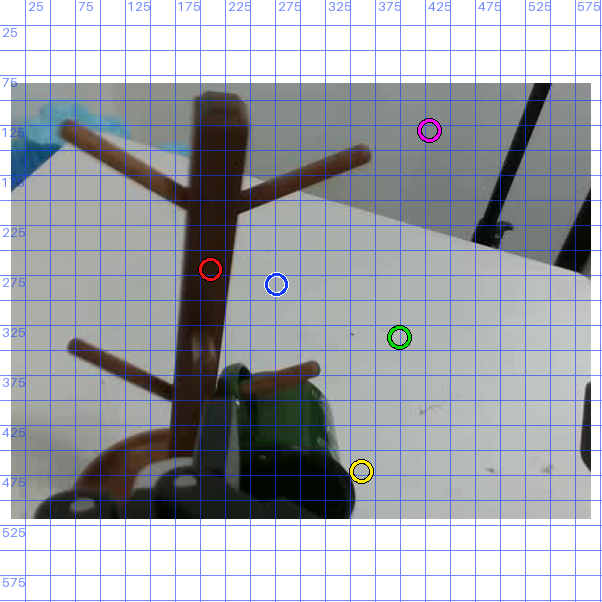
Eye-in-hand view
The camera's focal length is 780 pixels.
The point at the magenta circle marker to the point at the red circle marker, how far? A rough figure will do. 86 centimetres.
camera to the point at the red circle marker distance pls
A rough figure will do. 36 centimetres.
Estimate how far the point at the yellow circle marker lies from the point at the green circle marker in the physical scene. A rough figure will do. 16 centimetres.
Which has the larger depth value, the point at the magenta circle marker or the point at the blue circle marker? The point at the magenta circle marker.
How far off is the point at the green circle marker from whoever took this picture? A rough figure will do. 70 centimetres.
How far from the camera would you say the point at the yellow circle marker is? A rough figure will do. 58 centimetres.
